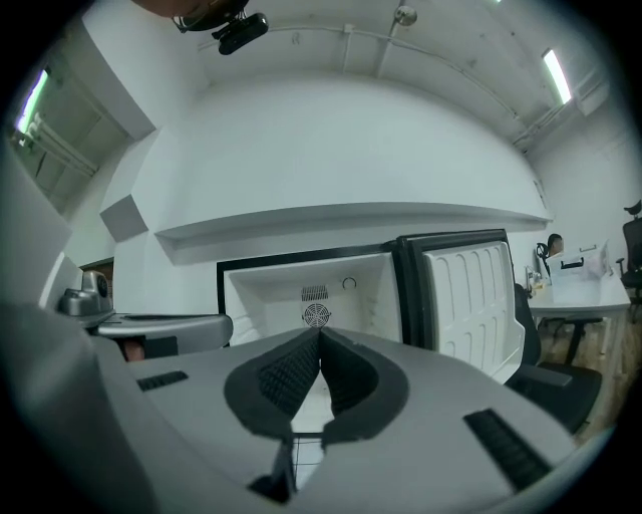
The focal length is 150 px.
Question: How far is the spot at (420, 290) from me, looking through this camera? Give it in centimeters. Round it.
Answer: 24 cm.

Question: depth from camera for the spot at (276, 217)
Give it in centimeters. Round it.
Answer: 63 cm.

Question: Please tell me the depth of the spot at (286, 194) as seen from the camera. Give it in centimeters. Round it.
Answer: 58 cm.

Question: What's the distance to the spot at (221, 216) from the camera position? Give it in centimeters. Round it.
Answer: 54 cm.

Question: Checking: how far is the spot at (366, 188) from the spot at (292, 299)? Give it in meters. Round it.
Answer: 0.55 m.

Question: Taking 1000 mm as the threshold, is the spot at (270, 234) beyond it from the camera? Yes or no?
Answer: No.

